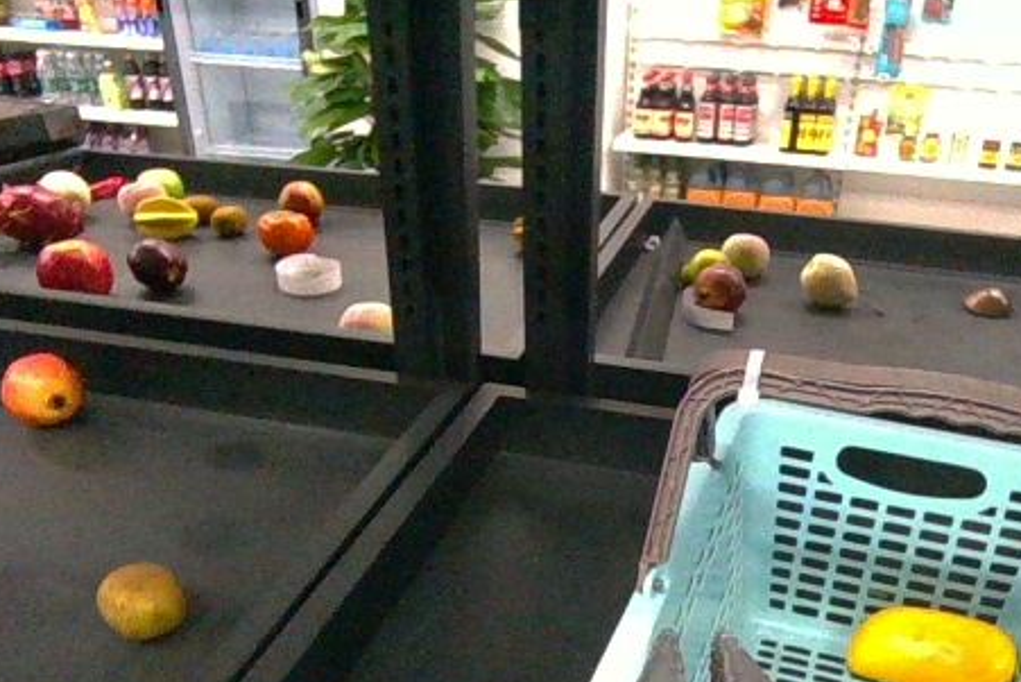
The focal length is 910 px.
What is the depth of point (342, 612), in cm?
66.2
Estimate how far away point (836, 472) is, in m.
0.653
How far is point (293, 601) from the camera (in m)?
0.656
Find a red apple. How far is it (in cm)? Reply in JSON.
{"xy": [41, 386], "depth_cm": 96.1}
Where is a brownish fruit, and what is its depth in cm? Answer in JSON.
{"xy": [141, 599], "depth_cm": 68.4}
